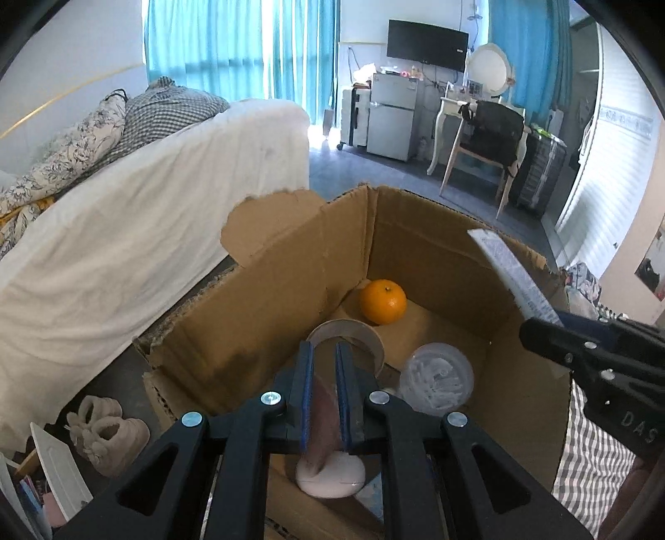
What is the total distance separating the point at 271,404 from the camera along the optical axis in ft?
0.235

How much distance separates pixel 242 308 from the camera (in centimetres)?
17.9

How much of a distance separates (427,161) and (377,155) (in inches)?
19.16

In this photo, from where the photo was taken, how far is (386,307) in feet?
0.918

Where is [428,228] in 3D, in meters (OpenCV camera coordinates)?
(0.115, -0.061, 0.255)

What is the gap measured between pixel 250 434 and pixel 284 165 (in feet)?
3.902

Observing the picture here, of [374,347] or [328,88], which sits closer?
[374,347]

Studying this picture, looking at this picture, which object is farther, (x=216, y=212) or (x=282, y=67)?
(x=282, y=67)

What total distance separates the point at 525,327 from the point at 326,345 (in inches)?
8.34

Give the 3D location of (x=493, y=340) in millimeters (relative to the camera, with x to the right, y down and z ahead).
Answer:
(219, 71, 270)

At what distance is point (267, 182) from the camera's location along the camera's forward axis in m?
1.042

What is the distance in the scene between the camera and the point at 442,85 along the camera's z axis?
158.4 cm

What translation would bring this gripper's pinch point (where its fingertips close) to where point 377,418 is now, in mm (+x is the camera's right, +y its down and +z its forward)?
(17, 6, -62)

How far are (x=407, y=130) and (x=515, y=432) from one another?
226.6 centimetres

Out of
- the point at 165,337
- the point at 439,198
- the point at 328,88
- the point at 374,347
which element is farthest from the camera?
the point at 328,88

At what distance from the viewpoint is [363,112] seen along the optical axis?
1.856m

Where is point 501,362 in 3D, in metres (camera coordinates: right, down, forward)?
(0.194, 0.084, 0.218)

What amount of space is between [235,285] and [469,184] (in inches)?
89.37

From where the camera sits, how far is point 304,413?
0.071 m

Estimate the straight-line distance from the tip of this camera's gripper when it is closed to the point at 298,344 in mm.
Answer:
154

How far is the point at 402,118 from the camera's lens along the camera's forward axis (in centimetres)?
173.9

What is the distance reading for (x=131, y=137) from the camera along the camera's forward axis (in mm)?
670

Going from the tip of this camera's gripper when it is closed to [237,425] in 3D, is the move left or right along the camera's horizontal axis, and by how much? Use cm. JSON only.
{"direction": "left", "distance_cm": 2.4}

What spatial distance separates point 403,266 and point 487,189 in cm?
214.8

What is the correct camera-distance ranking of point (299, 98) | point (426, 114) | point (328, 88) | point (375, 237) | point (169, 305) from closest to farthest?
point (375, 237) → point (169, 305) → point (426, 114) → point (328, 88) → point (299, 98)

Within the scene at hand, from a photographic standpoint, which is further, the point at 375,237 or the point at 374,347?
the point at 375,237

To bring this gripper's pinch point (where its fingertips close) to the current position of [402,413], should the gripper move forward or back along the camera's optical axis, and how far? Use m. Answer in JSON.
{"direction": "back", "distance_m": 0.064}
